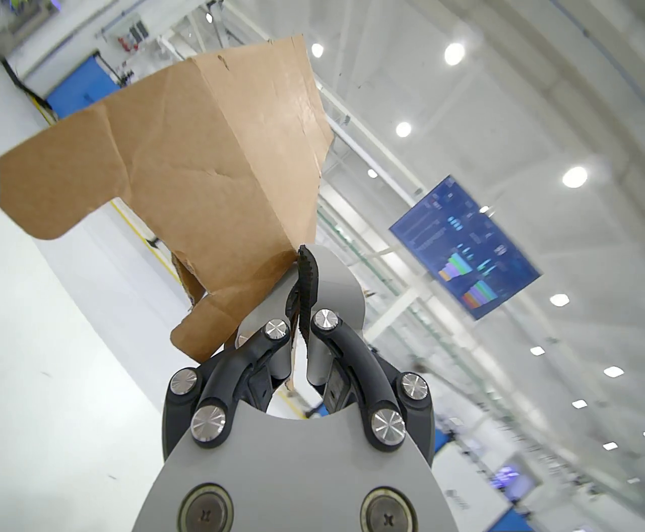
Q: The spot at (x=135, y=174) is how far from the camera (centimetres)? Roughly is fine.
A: 8
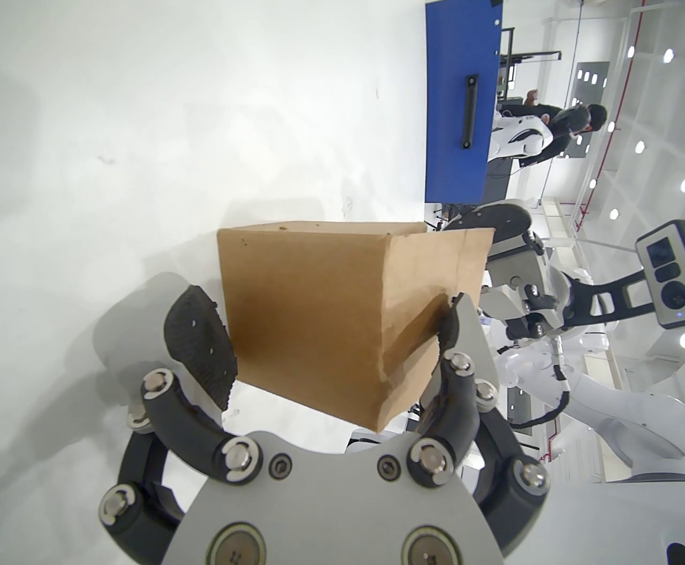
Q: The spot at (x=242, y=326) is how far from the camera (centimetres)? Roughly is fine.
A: 12
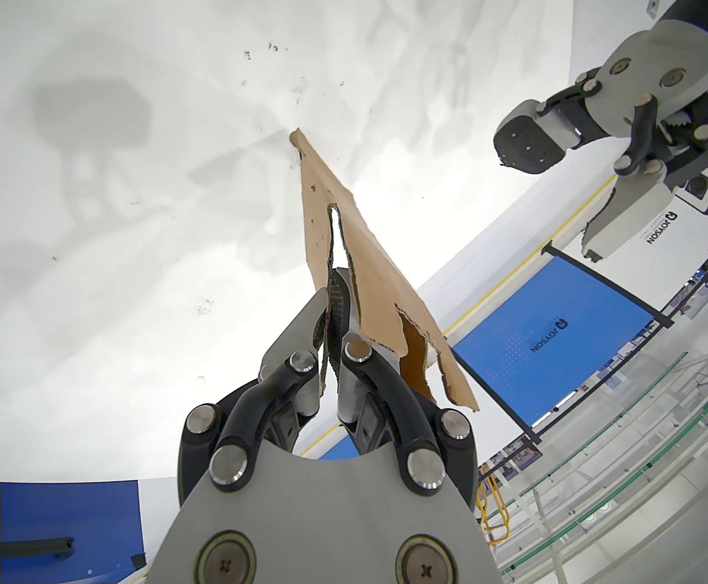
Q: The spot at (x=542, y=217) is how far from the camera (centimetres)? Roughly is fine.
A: 209
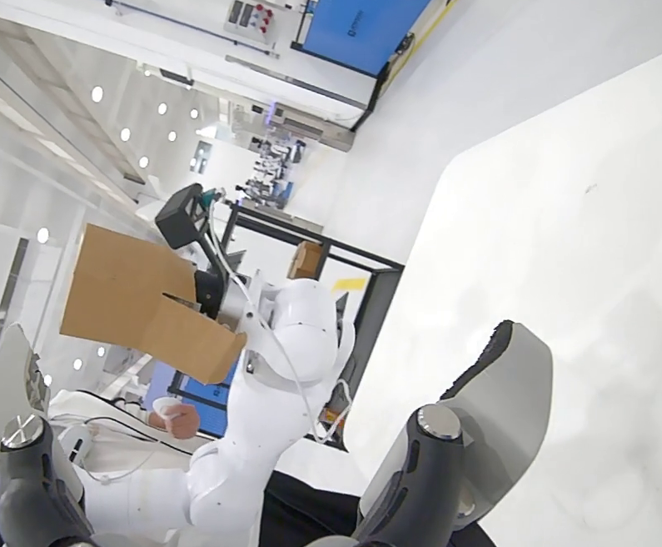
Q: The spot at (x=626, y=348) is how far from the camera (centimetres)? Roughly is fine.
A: 37
